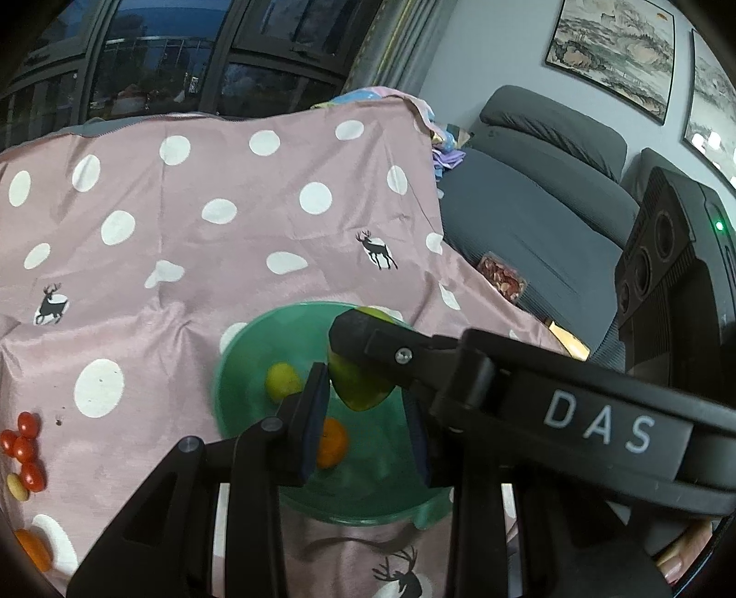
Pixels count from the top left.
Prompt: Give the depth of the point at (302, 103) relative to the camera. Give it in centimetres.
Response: 121.1 centimetres, roughly.

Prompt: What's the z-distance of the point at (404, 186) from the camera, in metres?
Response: Maybe 0.593 metres.

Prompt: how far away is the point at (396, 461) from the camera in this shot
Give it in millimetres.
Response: Around 230 millimetres.

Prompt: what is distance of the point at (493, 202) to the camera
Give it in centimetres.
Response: The camera is 67.2 centimetres from the point at (493, 202).

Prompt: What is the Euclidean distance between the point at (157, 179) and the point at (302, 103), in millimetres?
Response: Looks like 1183 millimetres.

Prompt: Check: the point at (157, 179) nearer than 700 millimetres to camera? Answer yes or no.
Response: Yes.

